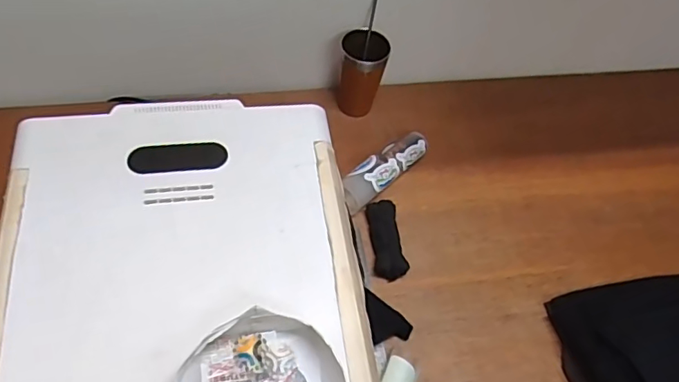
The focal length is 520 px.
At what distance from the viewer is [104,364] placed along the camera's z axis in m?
0.533

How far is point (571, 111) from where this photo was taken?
1.028m

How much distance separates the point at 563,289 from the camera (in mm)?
828

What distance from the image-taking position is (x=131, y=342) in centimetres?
54.7

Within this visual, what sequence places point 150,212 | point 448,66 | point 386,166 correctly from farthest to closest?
point 448,66 > point 386,166 > point 150,212

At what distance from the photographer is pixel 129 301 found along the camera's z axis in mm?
571

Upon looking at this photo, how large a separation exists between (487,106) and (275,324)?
0.648m

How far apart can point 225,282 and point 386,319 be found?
0.268 m

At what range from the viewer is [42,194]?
0.620 metres

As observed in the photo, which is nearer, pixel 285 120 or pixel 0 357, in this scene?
pixel 0 357

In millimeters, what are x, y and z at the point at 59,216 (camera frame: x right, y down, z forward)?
(-327, 30, 608)

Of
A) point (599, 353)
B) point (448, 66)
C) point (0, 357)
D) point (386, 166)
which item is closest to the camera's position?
point (0, 357)

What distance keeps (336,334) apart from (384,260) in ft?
0.758

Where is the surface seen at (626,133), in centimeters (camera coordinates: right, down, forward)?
(57.5, -11.6, 104.4)

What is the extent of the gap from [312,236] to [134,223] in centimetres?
21.2

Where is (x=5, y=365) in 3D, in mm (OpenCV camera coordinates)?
(-336, 175, 523)

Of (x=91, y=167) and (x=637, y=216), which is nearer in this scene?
(x=91, y=167)

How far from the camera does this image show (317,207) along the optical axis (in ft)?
2.136

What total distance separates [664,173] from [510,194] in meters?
0.328

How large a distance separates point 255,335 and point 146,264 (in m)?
0.155

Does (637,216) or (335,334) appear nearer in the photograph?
(335,334)

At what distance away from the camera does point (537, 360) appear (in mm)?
756

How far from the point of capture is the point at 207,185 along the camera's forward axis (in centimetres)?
65.2
